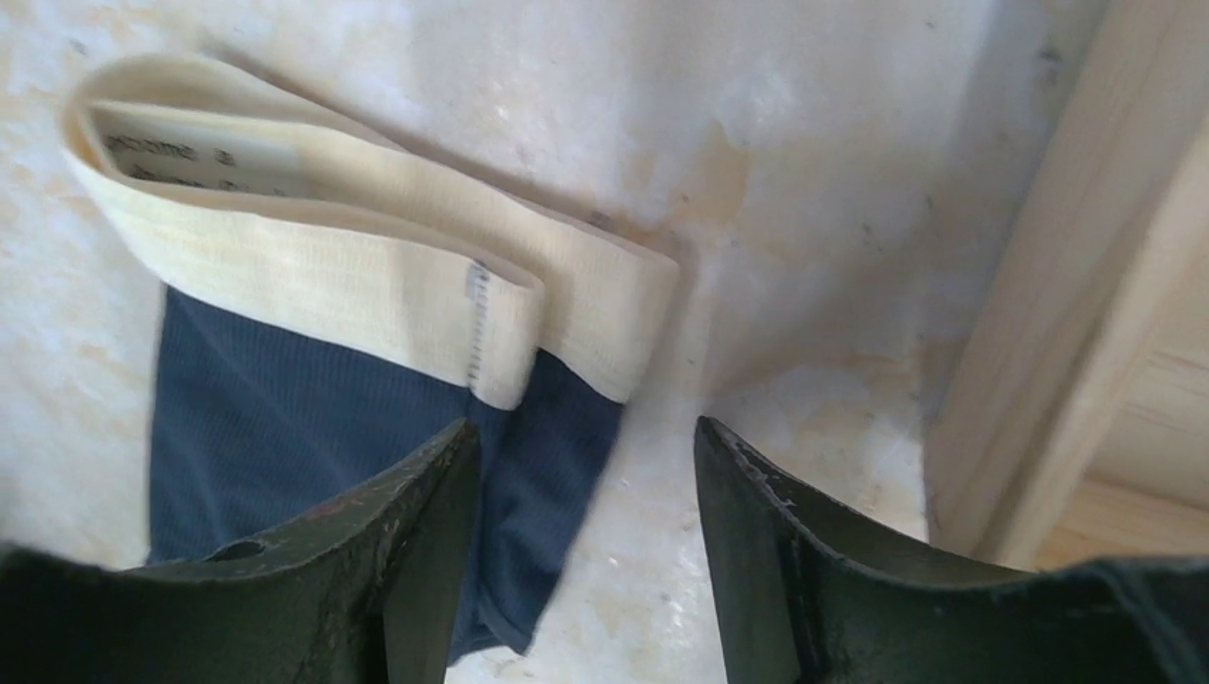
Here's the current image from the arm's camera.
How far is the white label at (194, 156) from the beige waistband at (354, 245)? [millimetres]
Approx. 52 mm
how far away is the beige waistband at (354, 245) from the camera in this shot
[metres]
Approx. 0.136 m
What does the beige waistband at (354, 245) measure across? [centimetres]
Approx. 5.1 cm
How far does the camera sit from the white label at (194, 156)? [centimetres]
Approx. 14.8 cm
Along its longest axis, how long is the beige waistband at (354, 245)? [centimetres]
Approx. 14.2 cm
